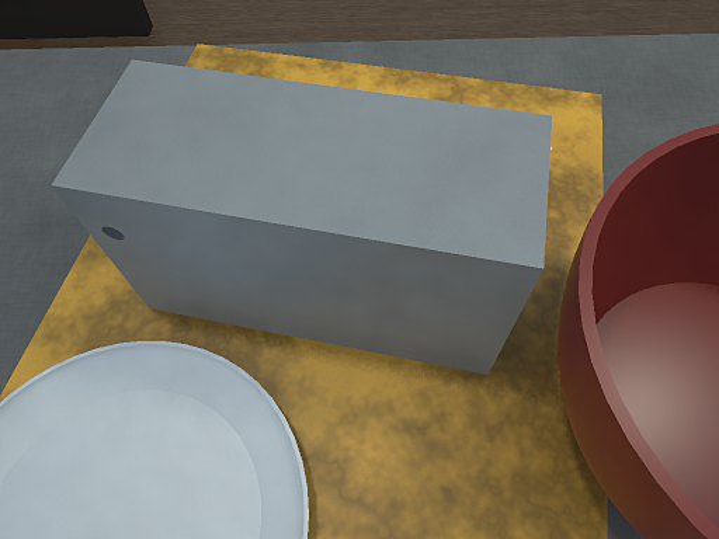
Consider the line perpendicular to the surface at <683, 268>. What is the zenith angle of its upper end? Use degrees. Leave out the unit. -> 63
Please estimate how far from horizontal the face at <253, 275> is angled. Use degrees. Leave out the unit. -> 90
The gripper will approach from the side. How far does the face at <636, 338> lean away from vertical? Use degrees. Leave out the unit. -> 90
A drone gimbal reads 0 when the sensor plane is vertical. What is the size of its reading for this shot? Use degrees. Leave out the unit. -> 59
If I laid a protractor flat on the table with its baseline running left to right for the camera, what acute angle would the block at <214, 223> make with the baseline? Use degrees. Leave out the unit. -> 12
